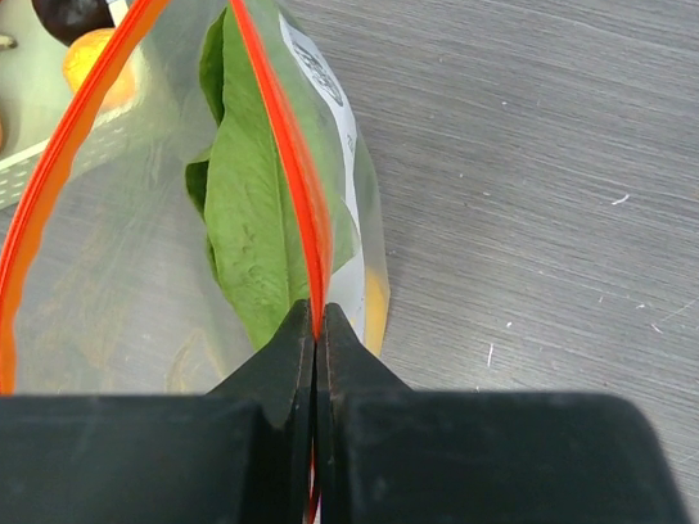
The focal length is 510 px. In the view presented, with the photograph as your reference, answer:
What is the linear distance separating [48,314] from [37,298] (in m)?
0.015

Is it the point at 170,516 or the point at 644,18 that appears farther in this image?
the point at 644,18

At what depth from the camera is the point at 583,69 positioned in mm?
350

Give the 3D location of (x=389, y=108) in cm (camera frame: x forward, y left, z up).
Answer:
(35.9, -2.9, 10.9)

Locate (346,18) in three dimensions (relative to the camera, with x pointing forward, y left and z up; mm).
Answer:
(361, 2, 177)

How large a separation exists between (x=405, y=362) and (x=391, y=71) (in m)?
0.207

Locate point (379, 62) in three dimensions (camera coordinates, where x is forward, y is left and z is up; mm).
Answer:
(360, -21, 143)

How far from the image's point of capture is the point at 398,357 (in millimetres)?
360

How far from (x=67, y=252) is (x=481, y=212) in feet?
1.023

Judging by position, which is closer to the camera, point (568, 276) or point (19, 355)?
point (568, 276)

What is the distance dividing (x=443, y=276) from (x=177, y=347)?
20.1 cm

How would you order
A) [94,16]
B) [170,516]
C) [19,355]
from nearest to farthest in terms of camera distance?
[170,516] < [94,16] < [19,355]

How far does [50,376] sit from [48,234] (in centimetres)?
11.1

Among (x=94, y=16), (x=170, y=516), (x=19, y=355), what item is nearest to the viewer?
(x=170, y=516)

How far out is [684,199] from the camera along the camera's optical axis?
0.346 metres

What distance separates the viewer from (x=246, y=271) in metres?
0.178

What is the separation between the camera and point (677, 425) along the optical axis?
1.140 feet

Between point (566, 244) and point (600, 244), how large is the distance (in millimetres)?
23

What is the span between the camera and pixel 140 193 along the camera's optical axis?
372 millimetres

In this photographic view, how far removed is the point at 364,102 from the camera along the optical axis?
35.9 centimetres

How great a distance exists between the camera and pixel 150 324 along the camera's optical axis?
0.371 metres

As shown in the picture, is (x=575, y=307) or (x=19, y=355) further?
(x=19, y=355)

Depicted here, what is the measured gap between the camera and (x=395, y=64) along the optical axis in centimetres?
35.9
